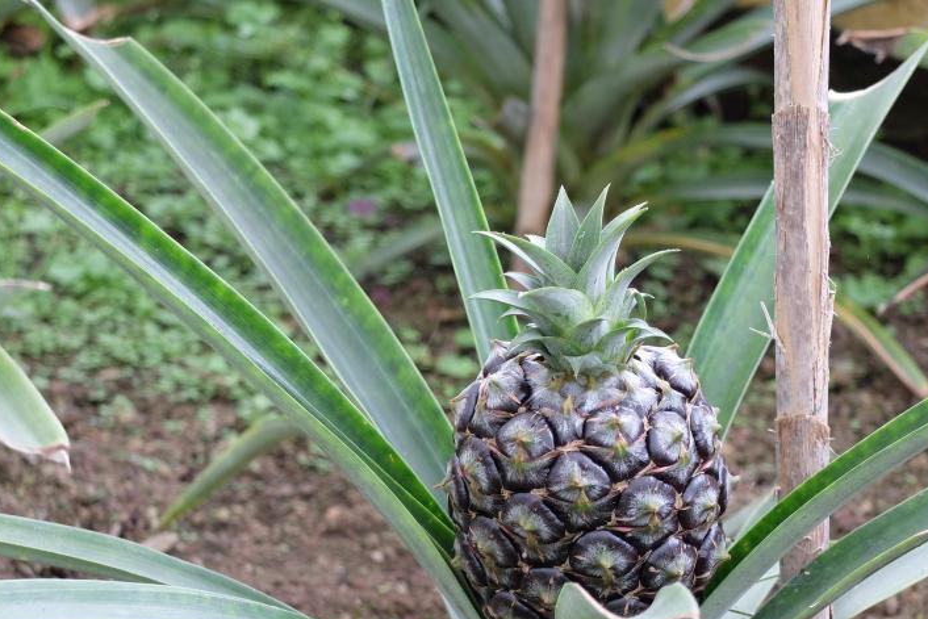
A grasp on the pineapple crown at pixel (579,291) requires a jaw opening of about 7.5 cm.
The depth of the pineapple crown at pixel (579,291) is 78.4 cm.
